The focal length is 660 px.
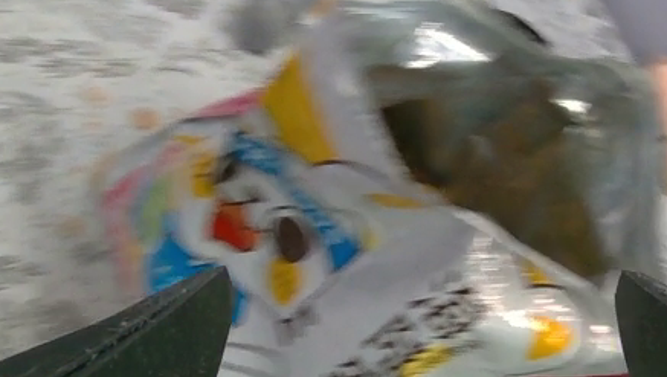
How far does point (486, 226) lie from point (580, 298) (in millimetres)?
56

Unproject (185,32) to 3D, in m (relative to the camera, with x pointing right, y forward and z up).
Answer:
(-0.122, 0.580, 0.131)

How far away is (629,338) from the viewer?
0.428 feet

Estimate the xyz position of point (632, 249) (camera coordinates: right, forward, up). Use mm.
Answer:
(134, 278, -27)

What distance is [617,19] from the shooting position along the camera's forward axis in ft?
3.17

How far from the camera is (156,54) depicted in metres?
0.56

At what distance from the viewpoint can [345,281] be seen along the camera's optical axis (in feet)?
0.89

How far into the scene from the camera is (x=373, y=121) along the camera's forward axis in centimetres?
20.3

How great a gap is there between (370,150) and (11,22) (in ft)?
1.34

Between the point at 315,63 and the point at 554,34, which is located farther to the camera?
the point at 554,34

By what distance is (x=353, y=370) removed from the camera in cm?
26.9

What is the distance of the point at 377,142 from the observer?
0.20 meters

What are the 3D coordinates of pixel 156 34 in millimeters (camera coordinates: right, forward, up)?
(-142, 566, 126)

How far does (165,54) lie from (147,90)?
42 mm

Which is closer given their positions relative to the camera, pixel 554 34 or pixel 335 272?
pixel 335 272

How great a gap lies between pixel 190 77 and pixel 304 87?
35.3 centimetres

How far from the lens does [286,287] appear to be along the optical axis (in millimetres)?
295

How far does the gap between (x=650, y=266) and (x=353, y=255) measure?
0.13 m

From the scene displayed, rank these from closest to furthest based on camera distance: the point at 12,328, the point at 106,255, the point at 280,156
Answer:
the point at 280,156, the point at 12,328, the point at 106,255

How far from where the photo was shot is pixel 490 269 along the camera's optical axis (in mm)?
236

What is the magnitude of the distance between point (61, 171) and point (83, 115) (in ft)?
0.16

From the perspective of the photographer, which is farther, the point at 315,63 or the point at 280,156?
the point at 280,156

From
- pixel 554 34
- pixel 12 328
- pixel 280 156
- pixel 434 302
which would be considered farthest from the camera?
pixel 554 34
